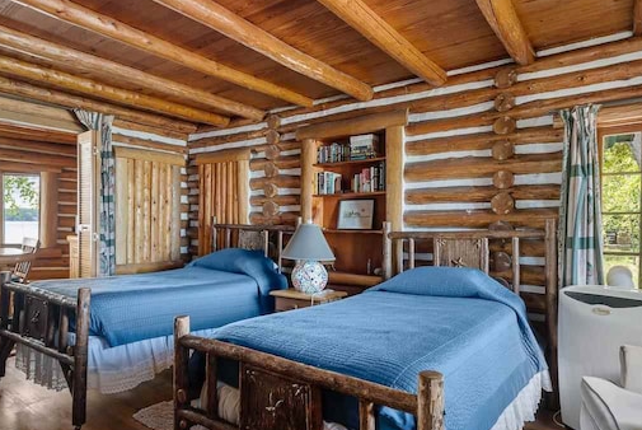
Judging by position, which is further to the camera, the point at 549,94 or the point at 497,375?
the point at 549,94

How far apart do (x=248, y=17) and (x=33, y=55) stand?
5.84 ft

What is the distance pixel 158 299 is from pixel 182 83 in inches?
84.8

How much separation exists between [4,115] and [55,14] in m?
2.31

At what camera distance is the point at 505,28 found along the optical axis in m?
2.88

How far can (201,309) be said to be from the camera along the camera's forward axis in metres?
3.65

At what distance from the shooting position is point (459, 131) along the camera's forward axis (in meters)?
3.95

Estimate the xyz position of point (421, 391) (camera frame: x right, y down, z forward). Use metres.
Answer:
(0.32, 0.56, 1.39)

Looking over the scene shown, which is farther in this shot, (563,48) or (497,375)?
(563,48)

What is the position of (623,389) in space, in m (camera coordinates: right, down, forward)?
(1.50, 0.87, 2.23)

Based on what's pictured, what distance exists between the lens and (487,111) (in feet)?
12.5

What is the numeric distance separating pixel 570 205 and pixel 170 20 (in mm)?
3048

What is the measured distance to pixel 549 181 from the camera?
351 centimetres

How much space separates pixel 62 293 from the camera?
331 centimetres

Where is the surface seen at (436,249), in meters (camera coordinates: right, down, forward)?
(0.98, 0.30, 3.81)

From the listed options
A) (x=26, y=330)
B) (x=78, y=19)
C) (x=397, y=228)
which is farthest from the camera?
(x=397, y=228)

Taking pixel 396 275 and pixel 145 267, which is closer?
pixel 396 275

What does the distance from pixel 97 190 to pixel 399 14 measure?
3663 millimetres

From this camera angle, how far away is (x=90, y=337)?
2.99 metres

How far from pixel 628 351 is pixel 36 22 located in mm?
4072

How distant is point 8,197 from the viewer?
7781 millimetres

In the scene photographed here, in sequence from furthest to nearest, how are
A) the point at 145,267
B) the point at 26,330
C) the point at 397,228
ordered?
1. the point at 145,267
2. the point at 397,228
3. the point at 26,330

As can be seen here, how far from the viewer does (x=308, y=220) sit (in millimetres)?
4608
